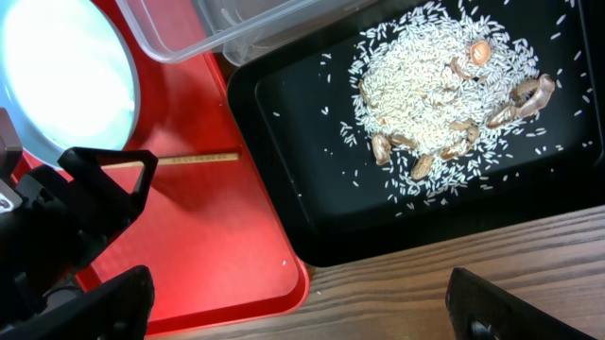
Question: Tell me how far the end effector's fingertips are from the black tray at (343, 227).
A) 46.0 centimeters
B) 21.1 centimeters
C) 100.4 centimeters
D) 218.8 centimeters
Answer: B) 21.1 centimeters

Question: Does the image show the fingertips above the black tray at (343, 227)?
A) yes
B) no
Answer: B) no

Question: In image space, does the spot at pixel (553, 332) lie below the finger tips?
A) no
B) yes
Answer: B) yes

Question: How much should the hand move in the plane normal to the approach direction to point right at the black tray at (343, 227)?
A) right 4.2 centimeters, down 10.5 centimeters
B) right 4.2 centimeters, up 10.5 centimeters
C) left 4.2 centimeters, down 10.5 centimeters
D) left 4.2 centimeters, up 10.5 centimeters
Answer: A) right 4.2 centimeters, down 10.5 centimeters

